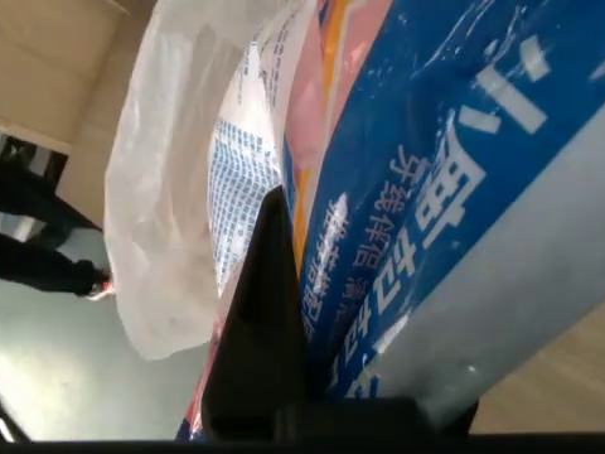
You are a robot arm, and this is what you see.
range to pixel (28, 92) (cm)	61.1
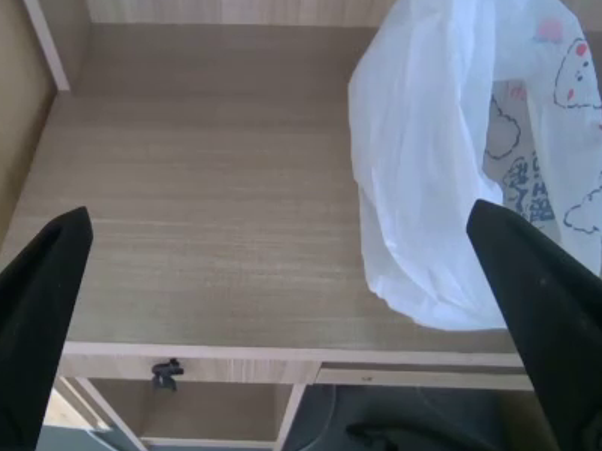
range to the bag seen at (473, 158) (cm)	35.6
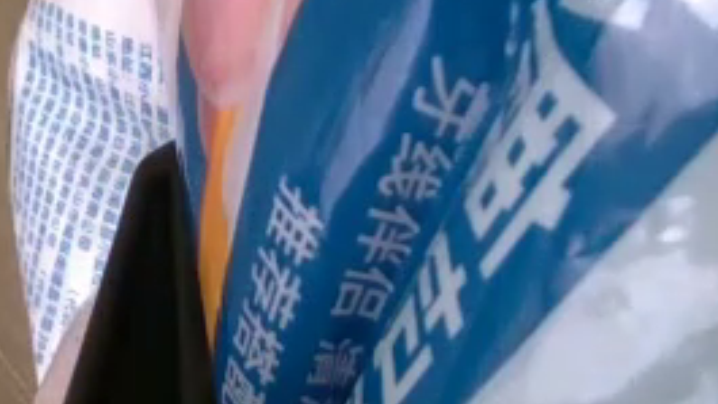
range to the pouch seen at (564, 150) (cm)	5.6
